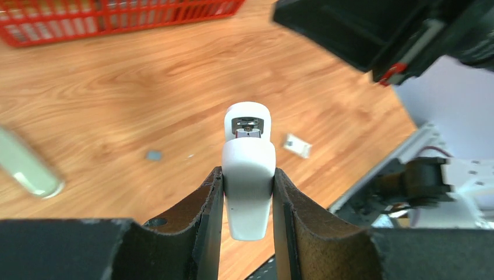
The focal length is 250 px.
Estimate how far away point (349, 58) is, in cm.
18.0
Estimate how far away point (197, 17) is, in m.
0.465
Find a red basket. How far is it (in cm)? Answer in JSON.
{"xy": [38, 21], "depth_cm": 31.6}
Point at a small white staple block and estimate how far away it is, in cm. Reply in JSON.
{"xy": [295, 145], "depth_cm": 49.5}
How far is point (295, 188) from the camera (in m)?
0.110
